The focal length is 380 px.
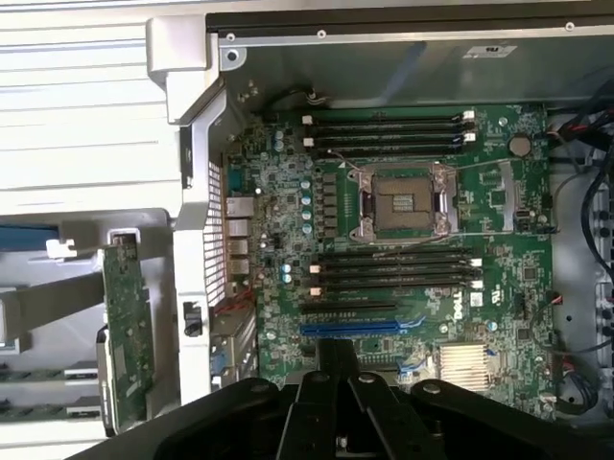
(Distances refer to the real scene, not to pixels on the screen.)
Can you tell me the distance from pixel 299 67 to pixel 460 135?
174 mm

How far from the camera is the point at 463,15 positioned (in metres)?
0.21

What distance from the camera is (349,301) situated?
1.179ft

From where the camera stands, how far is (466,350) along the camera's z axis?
0.35 m

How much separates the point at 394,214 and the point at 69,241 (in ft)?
0.87

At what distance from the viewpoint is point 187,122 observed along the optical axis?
0.729 ft

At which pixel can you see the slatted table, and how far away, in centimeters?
(87, 115), 38.1 centimeters

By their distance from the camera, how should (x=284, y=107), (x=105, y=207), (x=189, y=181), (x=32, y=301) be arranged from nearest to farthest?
(x=189, y=181) → (x=32, y=301) → (x=284, y=107) → (x=105, y=207)

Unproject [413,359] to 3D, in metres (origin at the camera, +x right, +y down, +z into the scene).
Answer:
(0.102, 0.121, 0.361)

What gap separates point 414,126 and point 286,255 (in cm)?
17.2

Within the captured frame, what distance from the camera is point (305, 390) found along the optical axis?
100mm

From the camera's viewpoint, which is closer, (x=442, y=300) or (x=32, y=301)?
(x=32, y=301)

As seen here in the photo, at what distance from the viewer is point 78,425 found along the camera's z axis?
383 mm

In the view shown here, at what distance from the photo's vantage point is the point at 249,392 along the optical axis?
98 mm

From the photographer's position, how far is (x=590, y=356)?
1.172 ft

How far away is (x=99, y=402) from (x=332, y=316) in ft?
0.79

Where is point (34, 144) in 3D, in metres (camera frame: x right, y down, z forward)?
(-0.279, -0.093, 0.382)
